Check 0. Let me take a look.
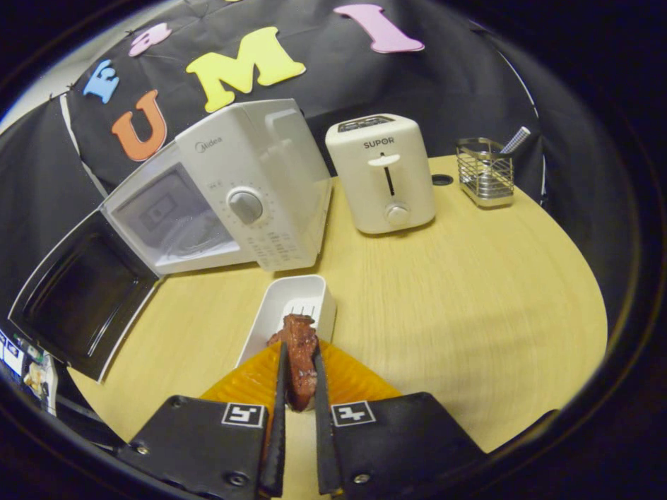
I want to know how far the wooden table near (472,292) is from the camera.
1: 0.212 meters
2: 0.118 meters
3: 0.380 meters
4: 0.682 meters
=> 1
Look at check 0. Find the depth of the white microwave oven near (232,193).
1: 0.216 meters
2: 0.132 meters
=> 1
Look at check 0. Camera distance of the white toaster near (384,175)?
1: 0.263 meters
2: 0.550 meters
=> 1
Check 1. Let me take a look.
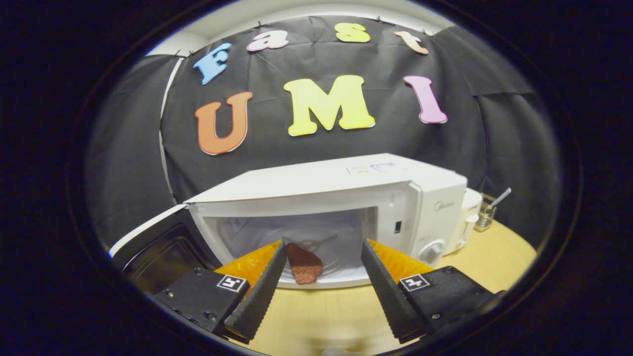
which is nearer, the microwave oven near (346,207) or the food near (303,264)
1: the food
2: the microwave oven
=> 2
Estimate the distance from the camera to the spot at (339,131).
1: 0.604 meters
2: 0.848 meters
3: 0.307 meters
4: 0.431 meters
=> 1
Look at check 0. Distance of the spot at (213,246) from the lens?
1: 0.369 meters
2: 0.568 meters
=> 1
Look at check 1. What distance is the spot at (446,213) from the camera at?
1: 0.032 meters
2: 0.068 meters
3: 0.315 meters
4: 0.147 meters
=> 4
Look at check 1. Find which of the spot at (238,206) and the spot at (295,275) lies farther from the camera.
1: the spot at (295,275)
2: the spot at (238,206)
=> 1
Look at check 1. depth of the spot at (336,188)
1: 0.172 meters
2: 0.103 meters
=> 1
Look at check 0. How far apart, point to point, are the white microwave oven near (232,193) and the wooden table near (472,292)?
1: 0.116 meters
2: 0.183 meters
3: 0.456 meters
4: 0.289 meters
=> 4
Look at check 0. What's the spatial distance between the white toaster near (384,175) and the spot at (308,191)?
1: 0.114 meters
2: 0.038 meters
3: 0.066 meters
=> 1
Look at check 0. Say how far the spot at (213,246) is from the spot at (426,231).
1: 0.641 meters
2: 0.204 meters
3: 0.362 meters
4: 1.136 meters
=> 3
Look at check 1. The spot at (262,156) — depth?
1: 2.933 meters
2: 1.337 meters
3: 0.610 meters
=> 3
